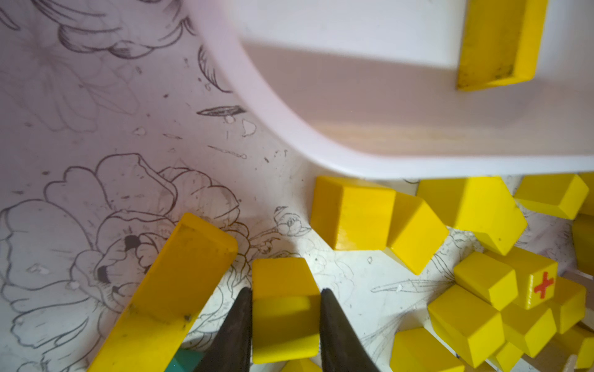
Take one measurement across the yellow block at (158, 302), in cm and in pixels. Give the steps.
Physical size ≈ 2.9 cm
Edge pixels: (137, 289), (192, 324)
Apparent size = √((192 - 137)² + (324 - 289)²) = 65 px
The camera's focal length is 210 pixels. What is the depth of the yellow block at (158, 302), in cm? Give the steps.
Distance = focal length · physical size / apparent size = 210 · 2.9 / 65 = 9.4 cm
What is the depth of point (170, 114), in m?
0.095
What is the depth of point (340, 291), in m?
0.137
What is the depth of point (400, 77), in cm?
11.9
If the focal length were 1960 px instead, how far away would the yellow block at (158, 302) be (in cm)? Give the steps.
Distance = focal length · physical size / apparent size = 1960 · 2.9 / 65 = 87.4 cm
